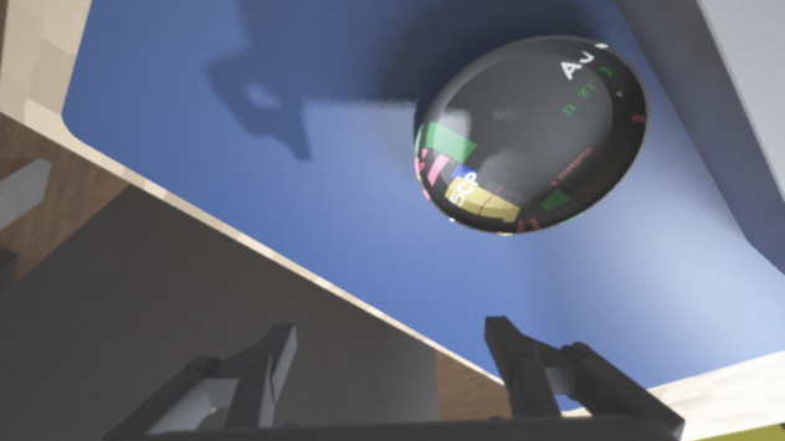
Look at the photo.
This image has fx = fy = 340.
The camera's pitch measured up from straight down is 41°.
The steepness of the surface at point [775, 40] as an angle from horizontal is 0°.
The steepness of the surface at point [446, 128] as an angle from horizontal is 0°.
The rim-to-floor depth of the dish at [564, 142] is 1.0 cm.
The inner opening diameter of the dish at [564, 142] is 8.3 cm.
